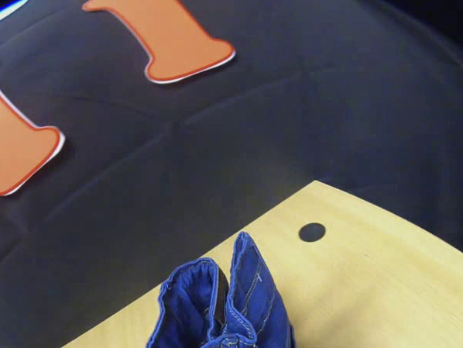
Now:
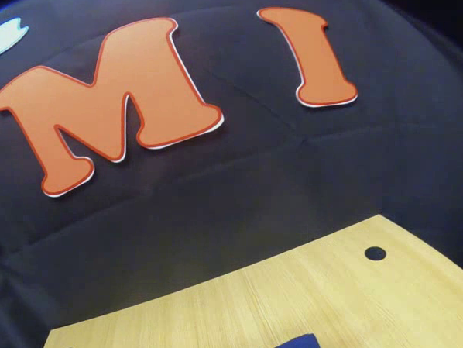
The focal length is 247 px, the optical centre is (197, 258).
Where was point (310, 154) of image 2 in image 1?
[190, 138]
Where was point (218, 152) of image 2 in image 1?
[77, 172]
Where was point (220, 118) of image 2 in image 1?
[60, 139]
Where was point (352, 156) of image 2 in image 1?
[251, 123]
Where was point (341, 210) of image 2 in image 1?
[260, 188]
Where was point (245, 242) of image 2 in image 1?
[153, 253]
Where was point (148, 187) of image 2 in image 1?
[23, 231]
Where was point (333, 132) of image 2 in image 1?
[213, 103]
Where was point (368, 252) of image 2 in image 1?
[304, 232]
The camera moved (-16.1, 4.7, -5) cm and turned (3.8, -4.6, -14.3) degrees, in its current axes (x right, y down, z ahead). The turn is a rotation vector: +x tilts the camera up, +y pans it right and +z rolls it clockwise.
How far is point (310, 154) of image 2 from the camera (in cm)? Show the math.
Match in image 1: (190, 138)
Lens distortion: too large to triangulate
Depth by eye ≈ 42.7 cm
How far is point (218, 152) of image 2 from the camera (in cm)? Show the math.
Match in image 1: (77, 172)
Lens distortion: too large to triangulate
Depth by eye ≈ 39.9 cm
